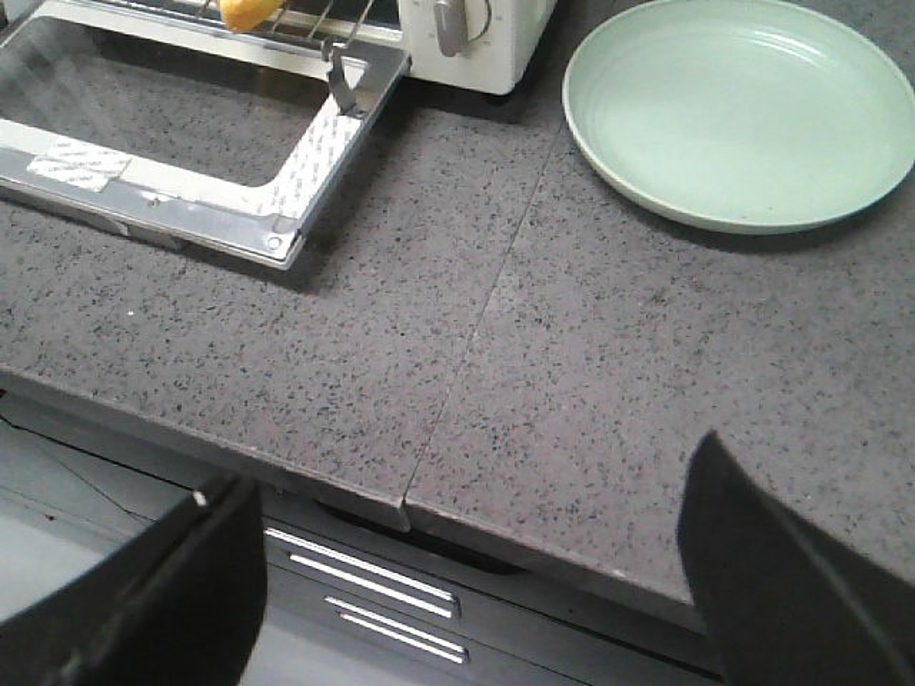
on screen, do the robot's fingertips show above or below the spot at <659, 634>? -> Above
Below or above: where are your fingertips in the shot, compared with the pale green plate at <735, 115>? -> Below
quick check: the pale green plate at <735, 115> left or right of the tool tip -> Right
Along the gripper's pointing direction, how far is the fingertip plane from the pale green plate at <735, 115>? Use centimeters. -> Roughly 35.4 centimeters
